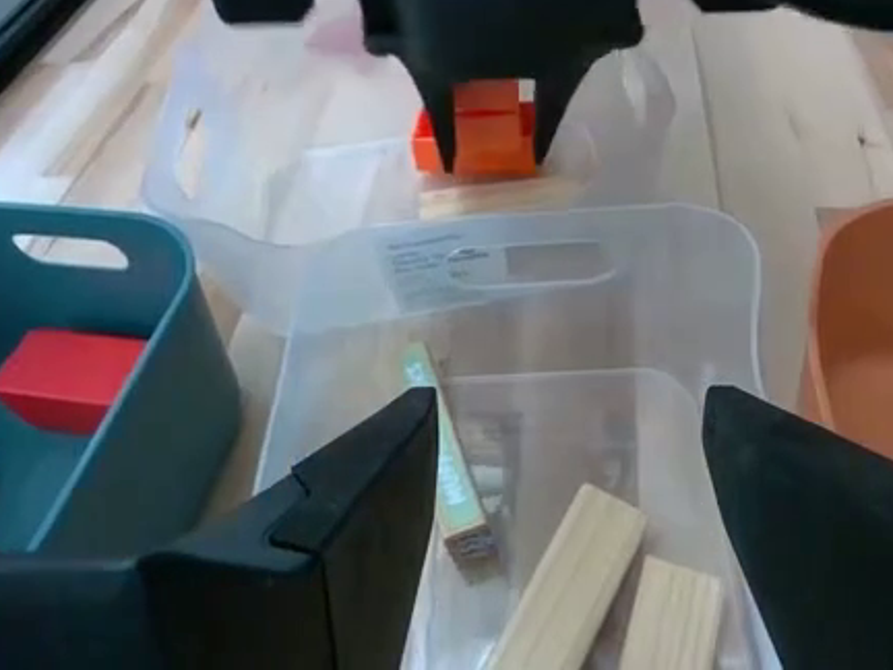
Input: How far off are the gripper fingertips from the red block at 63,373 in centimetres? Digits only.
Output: 22.7
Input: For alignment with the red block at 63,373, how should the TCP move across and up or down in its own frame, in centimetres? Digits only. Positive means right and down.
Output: -17.8, 5.4
